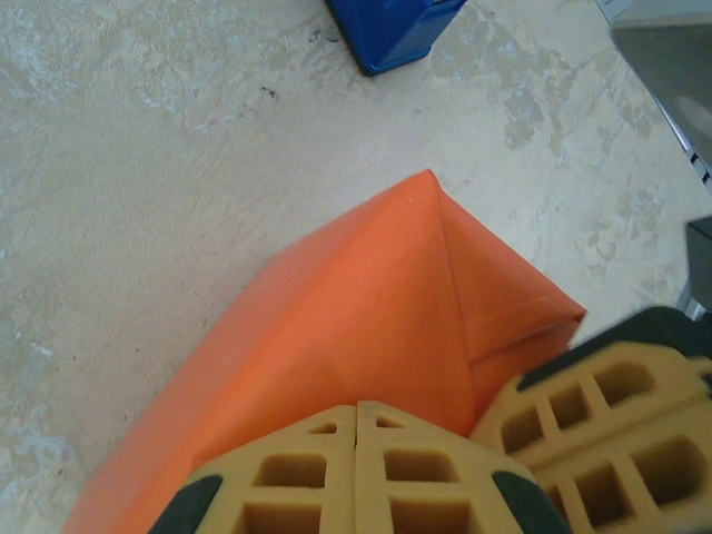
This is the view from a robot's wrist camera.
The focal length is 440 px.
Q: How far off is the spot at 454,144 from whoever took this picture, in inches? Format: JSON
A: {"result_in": 12.7}
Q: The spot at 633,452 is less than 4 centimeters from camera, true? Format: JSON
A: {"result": false}
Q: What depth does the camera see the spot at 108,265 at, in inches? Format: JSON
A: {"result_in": 8.4}
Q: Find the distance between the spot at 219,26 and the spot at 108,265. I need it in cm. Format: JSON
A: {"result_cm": 15.3}
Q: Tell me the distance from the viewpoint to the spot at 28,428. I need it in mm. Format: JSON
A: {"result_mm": 190}
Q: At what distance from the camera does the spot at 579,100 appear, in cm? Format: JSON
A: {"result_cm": 39.8}
